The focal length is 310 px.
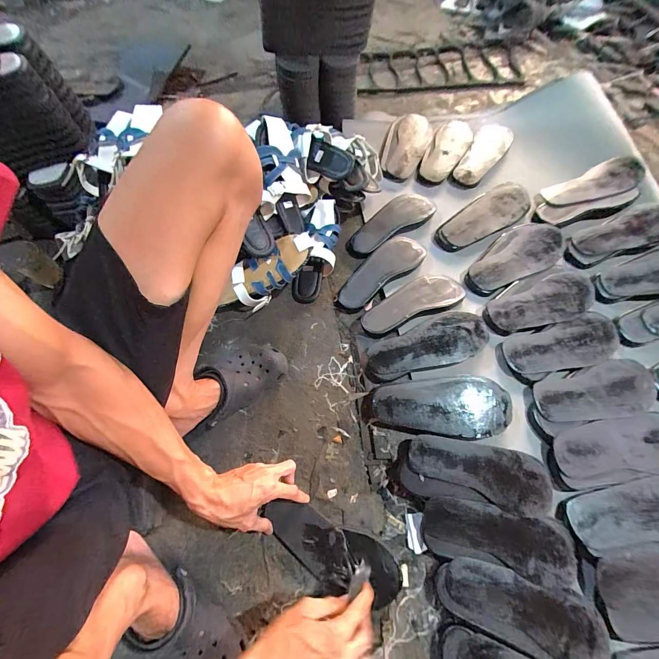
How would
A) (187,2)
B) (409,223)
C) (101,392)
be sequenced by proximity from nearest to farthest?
(101,392)
(409,223)
(187,2)

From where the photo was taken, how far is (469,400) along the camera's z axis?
526 millimetres

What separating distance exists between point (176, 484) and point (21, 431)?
8.39 inches

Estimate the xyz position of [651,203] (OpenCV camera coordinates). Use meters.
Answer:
(0.731, -0.286, 0.700)

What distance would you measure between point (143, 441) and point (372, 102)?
1.038 metres

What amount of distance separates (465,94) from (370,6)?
0.442 metres

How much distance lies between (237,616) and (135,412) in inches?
14.39

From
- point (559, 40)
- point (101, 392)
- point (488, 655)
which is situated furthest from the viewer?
point (559, 40)

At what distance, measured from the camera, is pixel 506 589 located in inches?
18.07

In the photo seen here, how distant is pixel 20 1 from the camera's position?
1269mm

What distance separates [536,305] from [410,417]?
357 mm

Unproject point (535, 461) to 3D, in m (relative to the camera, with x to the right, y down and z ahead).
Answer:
(0.337, 0.216, 0.503)

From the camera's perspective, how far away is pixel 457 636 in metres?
0.445

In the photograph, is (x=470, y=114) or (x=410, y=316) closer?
(x=410, y=316)

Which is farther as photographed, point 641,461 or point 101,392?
point 641,461

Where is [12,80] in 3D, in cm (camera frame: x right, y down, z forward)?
(-51.9, -40.7, 50.4)

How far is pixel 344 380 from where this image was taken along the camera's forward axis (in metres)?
0.593

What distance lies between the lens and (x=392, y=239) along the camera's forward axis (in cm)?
70.3

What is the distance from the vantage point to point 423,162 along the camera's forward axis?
796 mm

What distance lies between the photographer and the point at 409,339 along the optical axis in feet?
1.894

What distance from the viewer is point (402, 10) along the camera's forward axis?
106.7cm

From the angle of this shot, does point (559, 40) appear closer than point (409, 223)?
No

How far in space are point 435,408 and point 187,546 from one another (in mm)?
465
